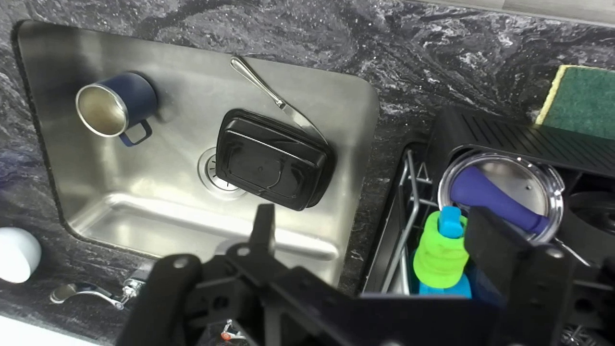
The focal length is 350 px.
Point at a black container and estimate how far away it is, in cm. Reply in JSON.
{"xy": [268, 167], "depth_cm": 64.6}
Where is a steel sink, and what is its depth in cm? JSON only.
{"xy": [182, 207], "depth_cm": 77.7}
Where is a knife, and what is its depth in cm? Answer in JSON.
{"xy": [283, 104], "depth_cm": 61.4}
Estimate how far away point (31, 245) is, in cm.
72.3
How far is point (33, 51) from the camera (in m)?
0.548
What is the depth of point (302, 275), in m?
0.095
